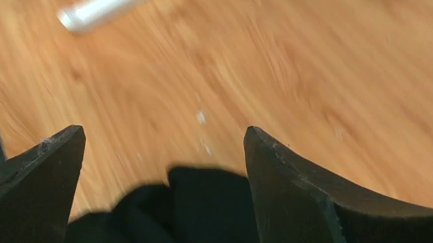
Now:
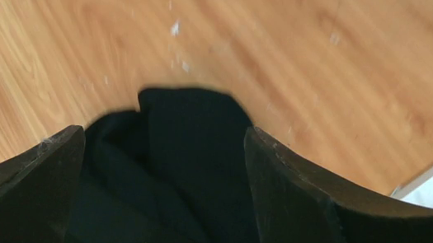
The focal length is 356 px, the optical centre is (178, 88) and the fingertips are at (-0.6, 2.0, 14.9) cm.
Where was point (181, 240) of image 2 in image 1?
out of view
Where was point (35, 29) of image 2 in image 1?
[85, 110]
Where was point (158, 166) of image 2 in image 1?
[181, 235]
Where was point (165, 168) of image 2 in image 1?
[187, 237]
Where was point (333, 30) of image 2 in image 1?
[338, 125]
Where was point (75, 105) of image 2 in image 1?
[112, 176]
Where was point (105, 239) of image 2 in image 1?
out of view
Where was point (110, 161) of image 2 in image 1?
[139, 227]
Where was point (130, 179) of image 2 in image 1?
out of view
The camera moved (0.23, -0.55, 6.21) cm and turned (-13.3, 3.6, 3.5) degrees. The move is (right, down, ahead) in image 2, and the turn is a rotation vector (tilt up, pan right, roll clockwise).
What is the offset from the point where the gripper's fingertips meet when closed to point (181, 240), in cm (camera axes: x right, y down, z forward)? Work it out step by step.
In image 1: out of view, so can't triangulate
Depth ~ 29.3 cm
Right of the camera = (x - centre x) * depth / focal length = (181 - 178) * 29.3 / 356 = 0.2 cm
Down from the camera = (y - centre y) * depth / focal length = (240 - 88) * 29.3 / 356 = 12.5 cm
Offset = (right, down, depth) - fingertips = (0.2, 12.5, 29.3) - (-0.6, 2.0, 14.9) = (0.8, 10.5, 14.4) cm
If I closed now, would that point be between the fingertips? no
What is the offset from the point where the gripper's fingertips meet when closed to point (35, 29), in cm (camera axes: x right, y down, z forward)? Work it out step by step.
In image 1: (85, 110)
Lens distortion: small
Without the rotation = (85, 110) rotated by (13.3, -3.6, -3.5) degrees = (58, 33)
Parallax in x = 58 - 35 = 23 px
Pixels from centre = 58 - 178 = -120 px
Depth = (focal length * move right - pixels from centre * move ahead) / parallax = (356 * 0.23 - (-120) * 6.21) / 23 = (81.88 - (-745.2)) / 23 = 827.08 / 23 = 36.0 cm
Right of the camera = (x - centre x) * depth / focal length = (35 - 178) * 36.0 / 356 = -14.5 cm
Down from the camera = (y - centre y) * depth / focal length = (29 - 88) * 36.0 / 356 = -6.0 cm
Offset = (right, down, depth) - fingertips = (-14.5, -6.0, 36.0) - (-0.6, 2.0, 14.9) = (-13.9, -8.0, 21.1) cm
If I closed now, would that point be between the fingertips? no
